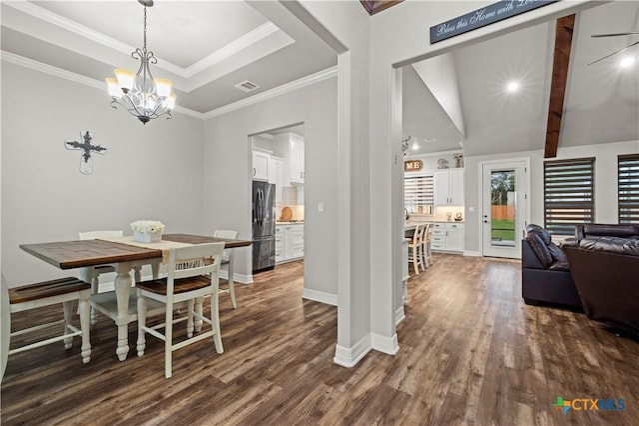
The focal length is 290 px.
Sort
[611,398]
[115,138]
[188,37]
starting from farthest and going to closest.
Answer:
1. [115,138]
2. [188,37]
3. [611,398]

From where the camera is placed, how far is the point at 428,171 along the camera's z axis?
8078 mm

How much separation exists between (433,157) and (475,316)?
19.2 feet

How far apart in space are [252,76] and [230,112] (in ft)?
3.85

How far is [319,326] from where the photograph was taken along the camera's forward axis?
283 cm

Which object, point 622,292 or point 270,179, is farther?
point 270,179

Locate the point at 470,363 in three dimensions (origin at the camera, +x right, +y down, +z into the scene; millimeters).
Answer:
(1125, 1117, 2135)

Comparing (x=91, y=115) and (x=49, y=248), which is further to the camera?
(x=91, y=115)

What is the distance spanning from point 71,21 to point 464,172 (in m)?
7.54

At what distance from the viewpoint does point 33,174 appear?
11.1ft

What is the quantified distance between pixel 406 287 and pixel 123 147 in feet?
14.6

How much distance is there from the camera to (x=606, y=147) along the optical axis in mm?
5711

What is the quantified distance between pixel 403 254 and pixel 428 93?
88.5 inches

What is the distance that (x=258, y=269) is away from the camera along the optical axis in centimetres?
501

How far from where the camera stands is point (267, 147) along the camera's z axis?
6.45m

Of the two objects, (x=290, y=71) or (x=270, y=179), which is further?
(x=270, y=179)

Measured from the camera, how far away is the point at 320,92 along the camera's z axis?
144 inches

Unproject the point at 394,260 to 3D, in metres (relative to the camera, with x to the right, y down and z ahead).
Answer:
(0.62, 0.39, 2.36)

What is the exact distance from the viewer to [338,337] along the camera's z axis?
86.3 inches

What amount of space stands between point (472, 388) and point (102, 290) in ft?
14.5

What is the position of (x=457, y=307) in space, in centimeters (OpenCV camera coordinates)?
(161, 110, 334)

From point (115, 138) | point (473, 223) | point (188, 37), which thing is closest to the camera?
point (188, 37)

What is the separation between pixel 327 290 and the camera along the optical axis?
3598 mm
